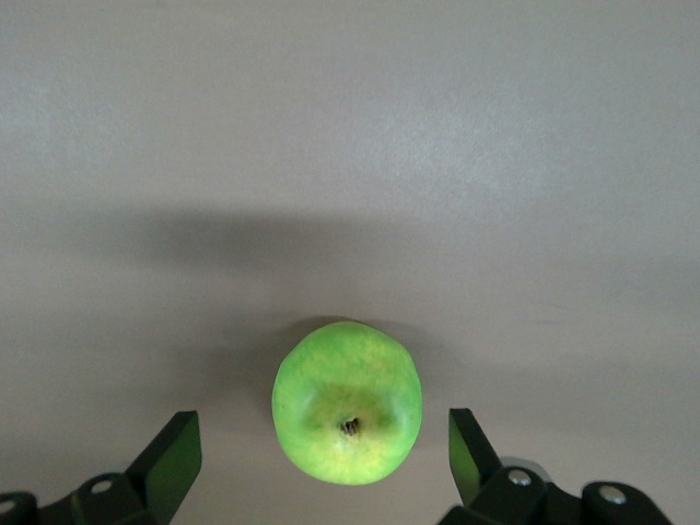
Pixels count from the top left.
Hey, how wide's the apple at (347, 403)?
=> 2.9 inches
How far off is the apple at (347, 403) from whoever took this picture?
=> 7.5 inches
